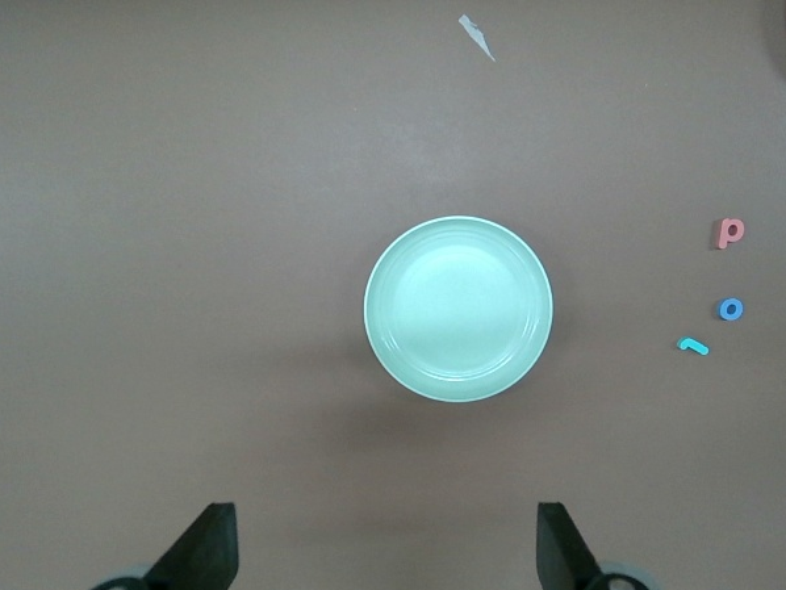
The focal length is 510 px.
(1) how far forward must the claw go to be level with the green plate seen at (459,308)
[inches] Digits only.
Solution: 15.5
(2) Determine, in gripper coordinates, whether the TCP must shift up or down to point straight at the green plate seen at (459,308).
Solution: up
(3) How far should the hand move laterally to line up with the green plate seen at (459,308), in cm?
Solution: right 5.1
